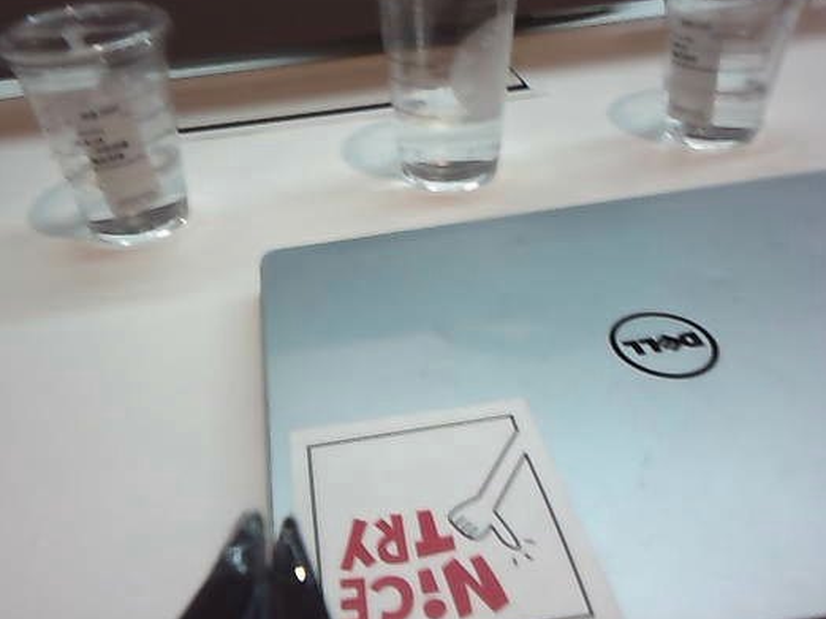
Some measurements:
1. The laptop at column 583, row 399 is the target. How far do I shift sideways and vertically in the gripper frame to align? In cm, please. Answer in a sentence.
To line the gripper up with the laptop at column 583, row 399 in its own frame, it should move 10.0 centimeters right and 10.0 centimeters down.
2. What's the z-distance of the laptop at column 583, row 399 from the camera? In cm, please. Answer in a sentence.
The picture puts the laptop at column 583, row 399 at a depth of 27.3 centimeters.
